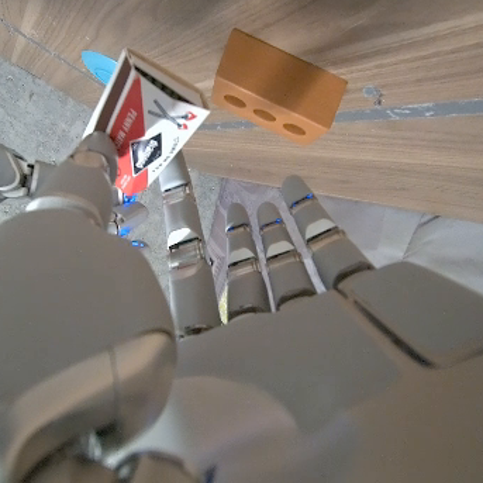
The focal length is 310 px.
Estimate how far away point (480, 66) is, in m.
0.184
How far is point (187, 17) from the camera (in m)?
0.257
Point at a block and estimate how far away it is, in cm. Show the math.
Pixel: (276, 89)
Edge pixels: (220, 64), (333, 117)
Size in the image = √((333 − 220)² + (117 − 64)²) = 125 px
Physical size ≈ 9.9 cm
Depth = focal length × physical size / size in the image = 310 × 9.9 / 125 = 24.6 cm
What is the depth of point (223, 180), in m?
0.864
